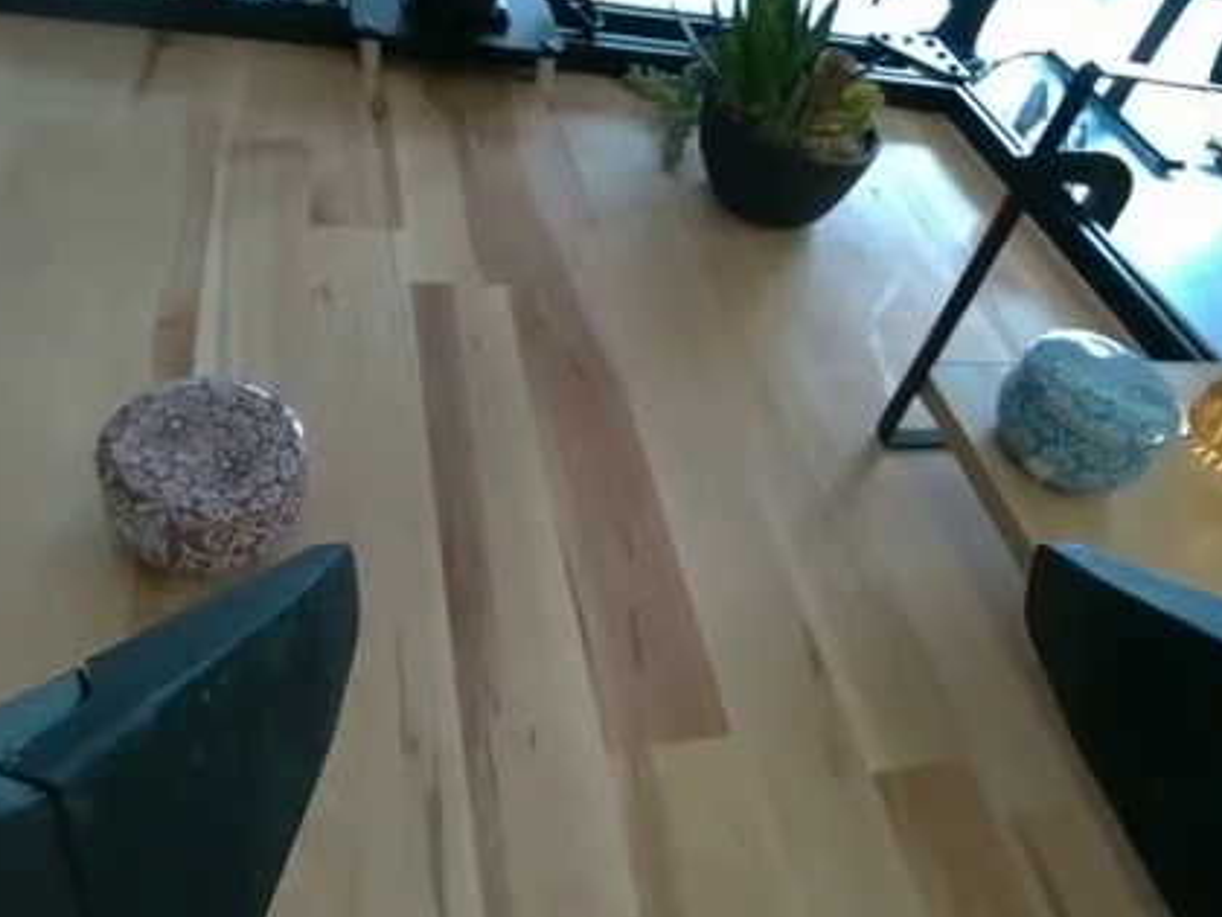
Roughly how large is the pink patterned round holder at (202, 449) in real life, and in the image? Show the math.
Physical size ≈ 6.5 cm
Edge pixels: (202, 379), (202, 574)
Size in the image = 574 - 379 = 195 px
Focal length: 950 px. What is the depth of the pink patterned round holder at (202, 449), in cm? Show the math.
Distance = focal length · physical size / size in the image = 950 · 6.5 / 195 = 31.7 cm
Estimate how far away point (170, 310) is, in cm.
38.8
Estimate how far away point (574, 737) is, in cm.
30.0
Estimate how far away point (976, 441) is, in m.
0.375
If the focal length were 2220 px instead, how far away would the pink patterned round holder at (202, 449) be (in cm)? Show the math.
Distance = focal length · physical size / size in the image = 2220 · 6.5 / 195 = 74.0 cm
